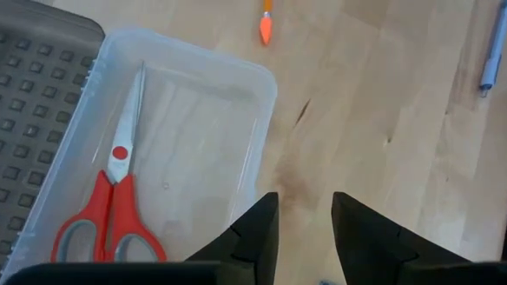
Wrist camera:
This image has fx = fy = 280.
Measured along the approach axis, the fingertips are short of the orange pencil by 8.1 inches.
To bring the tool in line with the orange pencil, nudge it left.
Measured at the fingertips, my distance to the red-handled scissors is 6.8 inches.
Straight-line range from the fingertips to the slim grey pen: 14.7 inches.
